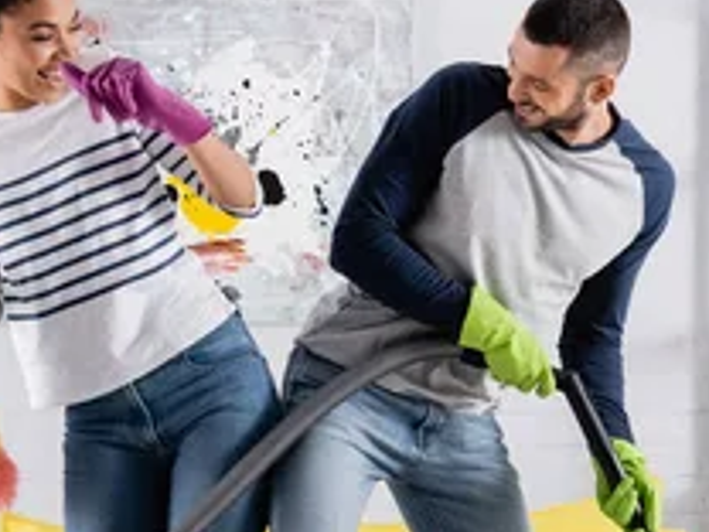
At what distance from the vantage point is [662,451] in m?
4.83

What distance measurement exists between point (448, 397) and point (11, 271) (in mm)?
584

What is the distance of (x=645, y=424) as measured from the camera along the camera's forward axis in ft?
15.8

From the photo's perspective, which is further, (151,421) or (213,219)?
(213,219)

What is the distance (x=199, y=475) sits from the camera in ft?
8.58

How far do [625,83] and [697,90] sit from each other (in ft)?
0.53

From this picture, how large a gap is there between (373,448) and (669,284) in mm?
2210

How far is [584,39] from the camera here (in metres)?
2.67

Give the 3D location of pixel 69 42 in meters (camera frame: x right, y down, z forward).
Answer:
(-0.34, -0.27, 2.59)

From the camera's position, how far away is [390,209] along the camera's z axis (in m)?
2.75

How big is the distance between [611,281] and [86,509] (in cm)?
79

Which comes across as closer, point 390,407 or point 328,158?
point 390,407

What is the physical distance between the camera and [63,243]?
2648mm

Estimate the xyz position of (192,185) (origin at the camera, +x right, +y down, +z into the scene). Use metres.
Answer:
(-0.20, -0.10, 2.66)

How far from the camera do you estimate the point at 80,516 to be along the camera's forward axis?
8.85 feet

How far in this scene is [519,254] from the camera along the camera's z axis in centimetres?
280

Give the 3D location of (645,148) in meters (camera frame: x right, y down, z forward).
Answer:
(0.39, -0.16, 2.91)

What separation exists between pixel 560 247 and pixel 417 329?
0.22 m

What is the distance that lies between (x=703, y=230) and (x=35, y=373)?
2.47 metres

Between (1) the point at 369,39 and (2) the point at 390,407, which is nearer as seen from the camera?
(2) the point at 390,407

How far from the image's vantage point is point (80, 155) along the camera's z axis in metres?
2.63
